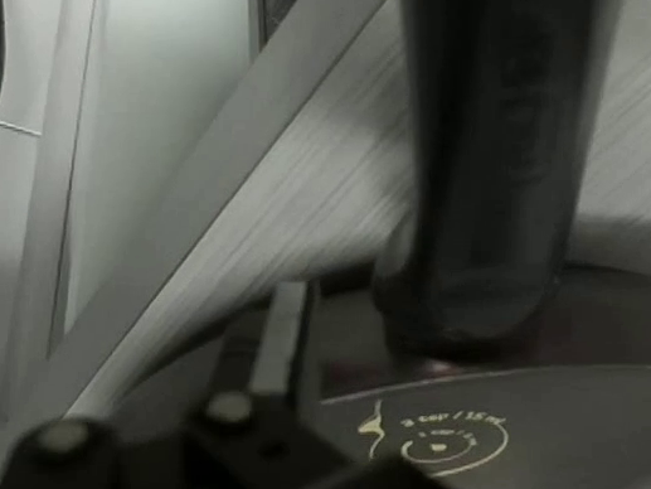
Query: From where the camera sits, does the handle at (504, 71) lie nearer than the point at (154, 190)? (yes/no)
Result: Yes
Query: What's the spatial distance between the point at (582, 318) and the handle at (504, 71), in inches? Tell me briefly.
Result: Measured point to point, the point at (582, 318) and the handle at (504, 71) are 5 inches apart.
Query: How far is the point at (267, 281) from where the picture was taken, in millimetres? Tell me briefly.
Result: The distance from the camera to the point at (267, 281) is 282 millimetres.
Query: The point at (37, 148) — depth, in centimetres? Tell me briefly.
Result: Seen from the camera, the point at (37, 148) lies at a depth of 57 centimetres.
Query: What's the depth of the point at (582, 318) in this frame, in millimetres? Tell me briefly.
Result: The camera sees the point at (582, 318) at a depth of 232 millimetres.
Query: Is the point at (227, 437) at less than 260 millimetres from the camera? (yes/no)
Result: Yes
